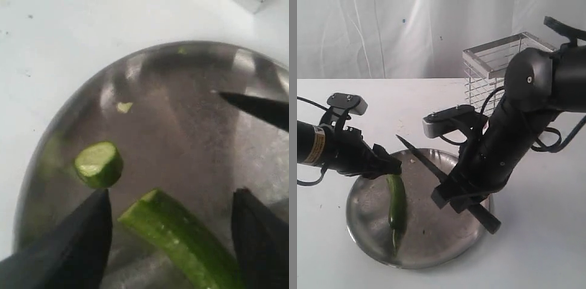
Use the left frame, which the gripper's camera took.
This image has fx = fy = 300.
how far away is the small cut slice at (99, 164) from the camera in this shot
It's 172mm away.
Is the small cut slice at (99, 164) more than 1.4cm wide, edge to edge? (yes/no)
yes
